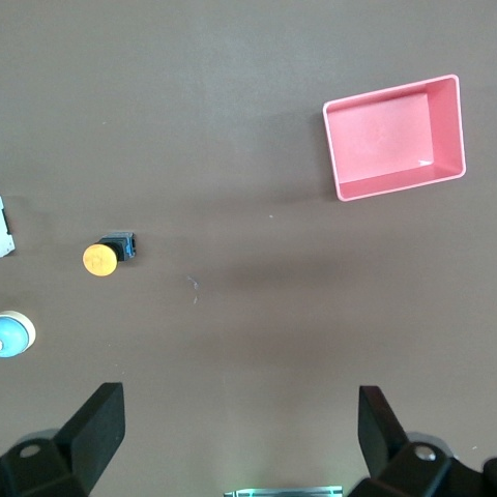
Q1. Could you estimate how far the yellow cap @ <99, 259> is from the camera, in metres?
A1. Looking through the camera, the yellow cap @ <99, 259> is about 0.468 metres away.

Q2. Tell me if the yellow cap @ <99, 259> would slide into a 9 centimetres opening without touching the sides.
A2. Yes

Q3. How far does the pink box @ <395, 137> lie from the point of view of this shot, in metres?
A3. Measured from the camera, the pink box @ <395, 137> is 0.500 metres away.

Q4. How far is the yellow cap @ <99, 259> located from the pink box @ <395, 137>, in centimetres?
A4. As the crow flies, the yellow cap @ <99, 259> to the pink box @ <395, 137> is 38.8 centimetres.

